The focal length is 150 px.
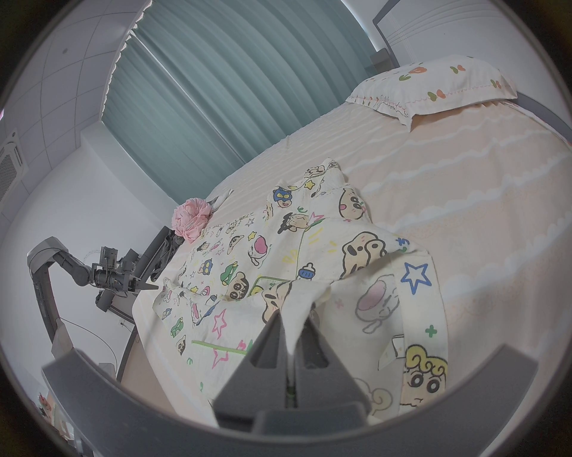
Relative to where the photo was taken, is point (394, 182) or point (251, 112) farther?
point (251, 112)

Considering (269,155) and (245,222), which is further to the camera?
(269,155)

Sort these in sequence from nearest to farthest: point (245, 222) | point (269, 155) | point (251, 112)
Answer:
point (245, 222) < point (269, 155) < point (251, 112)

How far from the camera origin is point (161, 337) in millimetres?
252

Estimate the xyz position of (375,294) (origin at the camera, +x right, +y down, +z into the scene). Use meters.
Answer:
(0.073, 0.054, 0.109)

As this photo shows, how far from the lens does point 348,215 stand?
0.16 m

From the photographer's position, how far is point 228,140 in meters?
1.47

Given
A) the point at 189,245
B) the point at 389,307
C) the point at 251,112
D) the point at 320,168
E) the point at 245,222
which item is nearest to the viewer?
the point at 389,307

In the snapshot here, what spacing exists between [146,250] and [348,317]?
2.74 metres

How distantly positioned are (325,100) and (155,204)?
277.0cm

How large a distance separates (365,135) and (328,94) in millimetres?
1192

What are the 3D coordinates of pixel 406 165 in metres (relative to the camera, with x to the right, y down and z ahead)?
(0.173, -0.091, 0.177)

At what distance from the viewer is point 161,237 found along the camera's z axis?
2.05m

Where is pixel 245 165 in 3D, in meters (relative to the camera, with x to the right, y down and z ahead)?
(-0.357, -0.560, 1.285)

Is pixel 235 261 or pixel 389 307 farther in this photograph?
pixel 235 261

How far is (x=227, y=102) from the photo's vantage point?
1174mm

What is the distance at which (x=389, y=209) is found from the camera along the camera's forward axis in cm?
15.5

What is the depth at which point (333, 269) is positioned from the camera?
0.13 meters

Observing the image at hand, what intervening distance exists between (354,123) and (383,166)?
0.34 metres

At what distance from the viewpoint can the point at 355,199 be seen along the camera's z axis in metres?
0.17

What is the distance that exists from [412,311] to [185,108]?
2116 millimetres

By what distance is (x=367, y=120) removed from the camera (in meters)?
0.37

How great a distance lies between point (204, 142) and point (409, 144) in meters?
1.93
